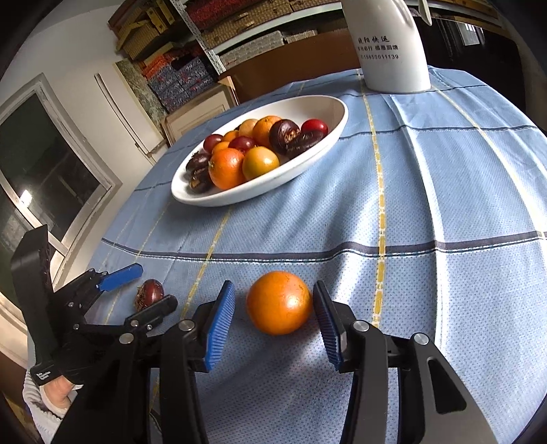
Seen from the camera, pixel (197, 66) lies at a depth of 39 inches.
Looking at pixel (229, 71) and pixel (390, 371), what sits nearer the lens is pixel (390, 371).
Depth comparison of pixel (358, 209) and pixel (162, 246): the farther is pixel (162, 246).
